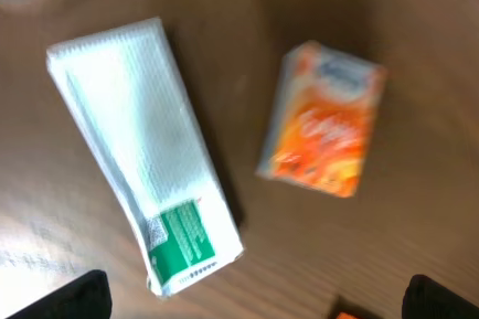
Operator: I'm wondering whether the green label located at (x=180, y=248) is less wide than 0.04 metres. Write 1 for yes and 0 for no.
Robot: 1
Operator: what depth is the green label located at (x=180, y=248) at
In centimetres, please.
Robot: Looks like 17.6 centimetres.
